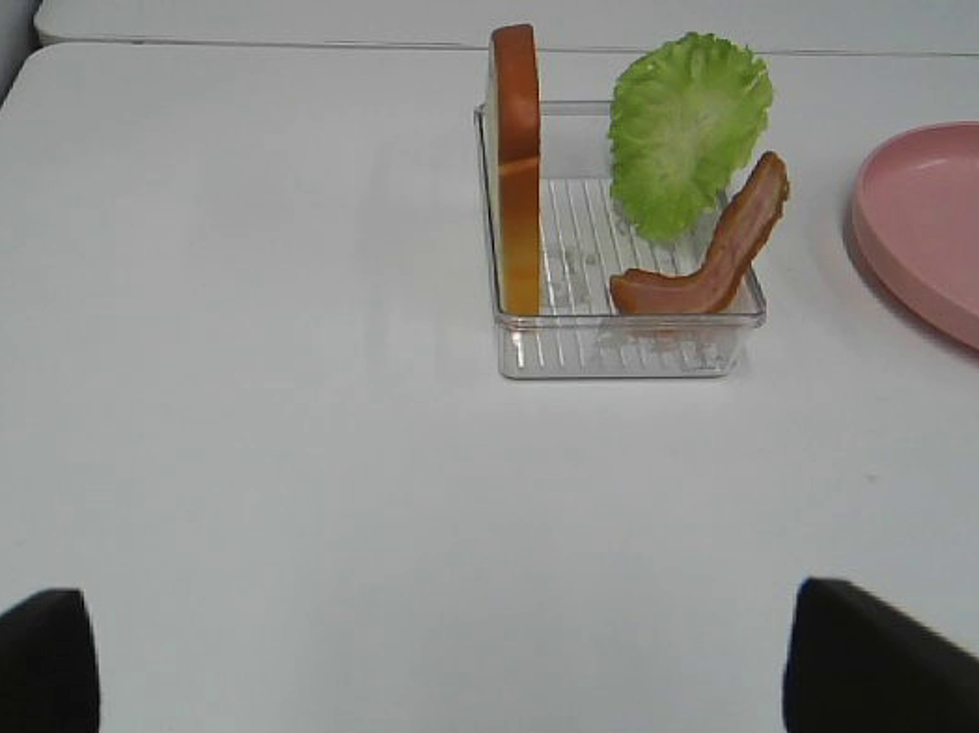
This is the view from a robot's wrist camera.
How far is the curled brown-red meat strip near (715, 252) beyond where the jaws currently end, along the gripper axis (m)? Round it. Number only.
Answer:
0.39
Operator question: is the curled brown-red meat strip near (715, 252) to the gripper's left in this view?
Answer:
nope
